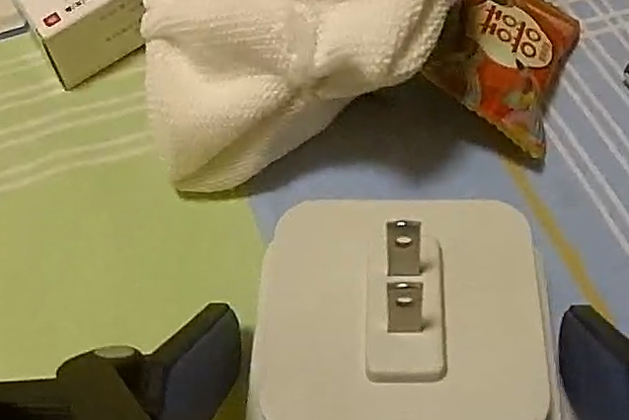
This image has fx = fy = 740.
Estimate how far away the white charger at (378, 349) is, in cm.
13.9
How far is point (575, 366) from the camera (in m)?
0.135
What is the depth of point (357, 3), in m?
0.167
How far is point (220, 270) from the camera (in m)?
0.184
